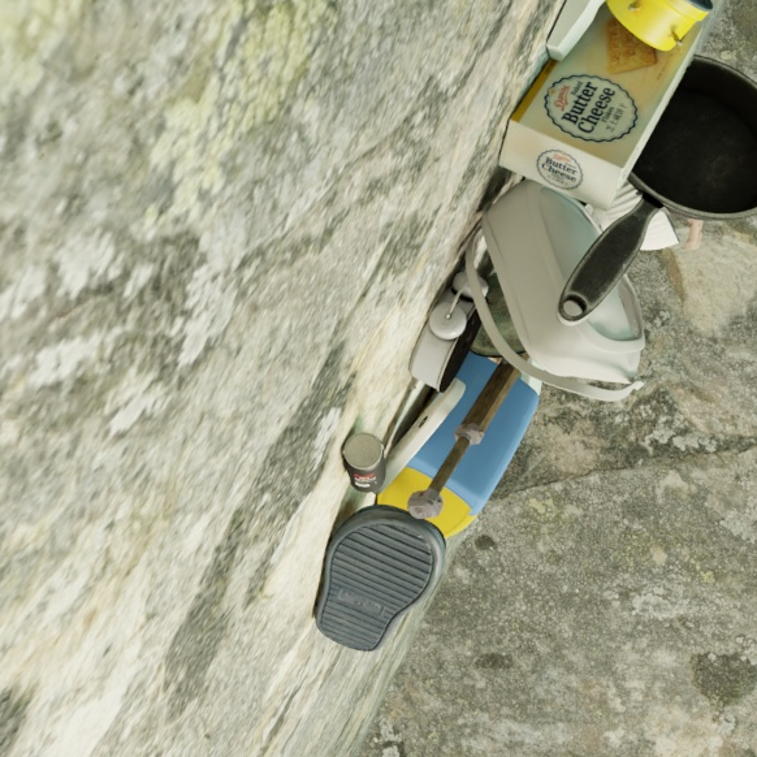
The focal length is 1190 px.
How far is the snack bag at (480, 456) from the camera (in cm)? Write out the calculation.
Opposite edges: (538, 382), (441, 533)
True size across the view: about 18.9 cm
Size in pixels = sqrt((538 - 441)^2 + (533 - 382)^2) = 179 px
Depth = focal length * true size / size in pixels = 1190 * 18.9 / 179 = 125.6 cm
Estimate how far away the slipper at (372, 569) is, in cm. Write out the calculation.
Opposite edges: (406, 510), (338, 643)
True size across the view: about 14.1 cm
Size in pixels = sqrt((406 - 338)^2 + (643 - 510)^2) = 149 px
Depth = focal length * true size / size in pixels = 1190 * 14.1 / 149 = 112.6 cm
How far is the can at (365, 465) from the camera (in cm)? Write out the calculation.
Opposite edges: (363, 431), (363, 492)
True size across the view: about 4.9 cm
Size in pixels = 492 - 431 = 61 px
Depth = focal length * true size / size in pixels = 1190 * 4.9 / 61 = 95.6 cm
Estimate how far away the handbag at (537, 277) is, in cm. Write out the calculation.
Opposite edges: (496, 198), (624, 397)
True size across the view: about 21.4 cm
Size in pixels = sqrt((624 - 496)^2 + (397 - 198)^2) = 237 px
Depth = focal length * true size / size in pixels = 1190 * 21.4 / 237 = 107.5 cm
